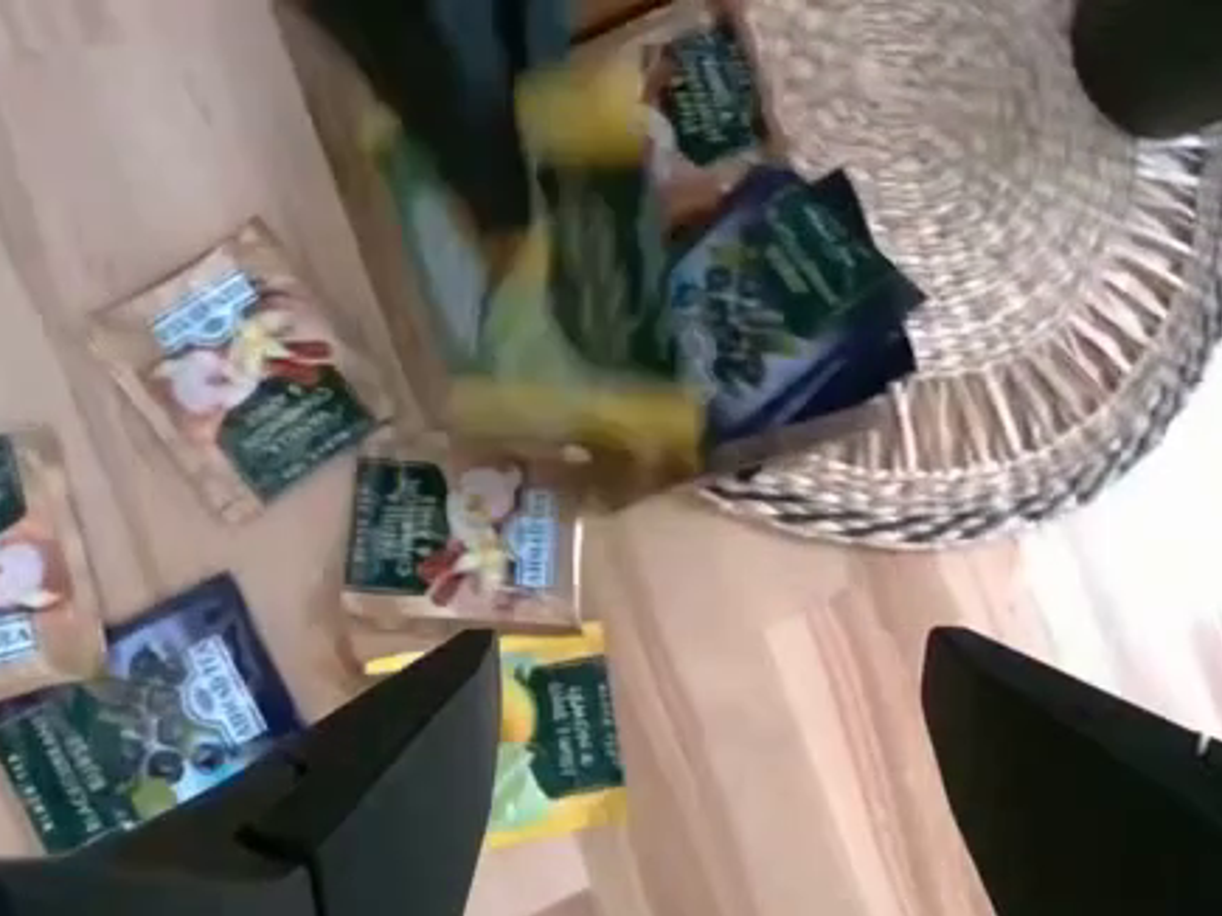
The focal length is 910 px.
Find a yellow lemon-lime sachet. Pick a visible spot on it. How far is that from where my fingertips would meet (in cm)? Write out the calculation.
Where the fingertips would meet: at (732, 662), depth ≈ 10.9 cm
Yellow lemon-lime sachet: at (560, 782), depth ≈ 29.4 cm
Forward = object depth − fingertip depth = 29.4 − 10.9 = 18.5 cm
Right of the fingertips ≈ -3.8 cm
Down from the fingertips ≈ 7.0 cm
Total distance = √(forward² + right² + down²) = √(18.5² + (-3.8)² + 7.0²) = 20.1 cm
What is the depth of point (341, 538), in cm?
28.7
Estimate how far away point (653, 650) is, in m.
0.312
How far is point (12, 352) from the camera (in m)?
0.266
